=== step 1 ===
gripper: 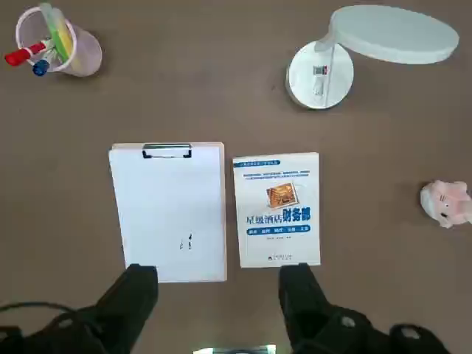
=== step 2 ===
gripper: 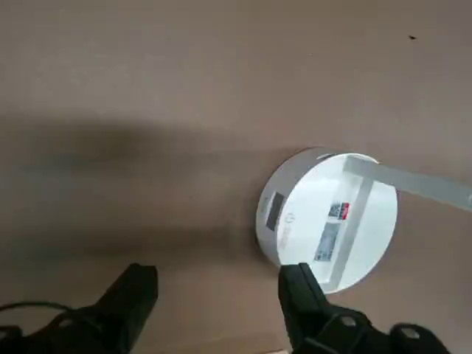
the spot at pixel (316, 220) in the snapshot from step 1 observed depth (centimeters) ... 58.9
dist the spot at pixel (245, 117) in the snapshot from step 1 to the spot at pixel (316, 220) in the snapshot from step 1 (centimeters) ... 25.5
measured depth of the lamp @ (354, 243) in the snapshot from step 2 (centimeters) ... 23.3
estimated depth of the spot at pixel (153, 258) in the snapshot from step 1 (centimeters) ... 61.9
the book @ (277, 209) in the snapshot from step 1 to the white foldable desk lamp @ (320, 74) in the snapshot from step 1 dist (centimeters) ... 27.0
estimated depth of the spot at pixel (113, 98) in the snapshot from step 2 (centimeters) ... 18.0
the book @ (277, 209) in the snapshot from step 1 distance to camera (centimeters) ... 58.5
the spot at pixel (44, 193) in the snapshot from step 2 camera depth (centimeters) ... 17.8
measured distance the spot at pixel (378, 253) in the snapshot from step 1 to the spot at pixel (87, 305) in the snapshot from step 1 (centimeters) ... 66.6
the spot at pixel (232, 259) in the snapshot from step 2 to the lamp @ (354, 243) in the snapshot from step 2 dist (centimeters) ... 10.1
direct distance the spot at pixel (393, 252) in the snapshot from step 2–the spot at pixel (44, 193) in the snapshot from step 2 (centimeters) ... 32.5
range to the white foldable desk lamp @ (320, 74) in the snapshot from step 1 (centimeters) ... 51.2
